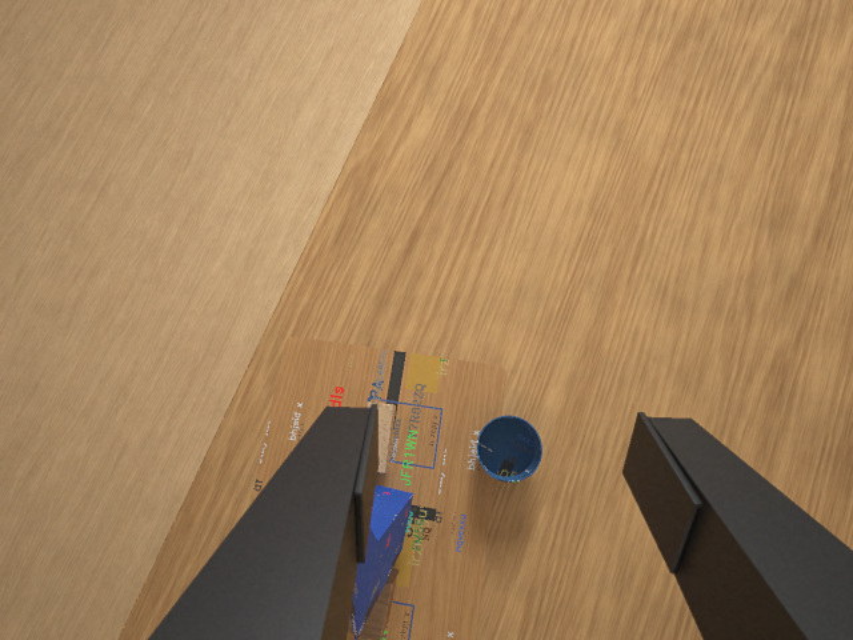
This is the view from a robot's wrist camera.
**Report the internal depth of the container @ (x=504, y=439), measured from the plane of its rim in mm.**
about 31 mm

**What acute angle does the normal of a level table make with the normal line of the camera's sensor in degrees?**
about 13 deg

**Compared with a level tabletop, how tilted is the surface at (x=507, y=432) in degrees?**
about 0 deg

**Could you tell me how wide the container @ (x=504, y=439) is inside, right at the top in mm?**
about 53 mm

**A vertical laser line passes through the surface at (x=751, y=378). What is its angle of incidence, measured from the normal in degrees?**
about 0 deg

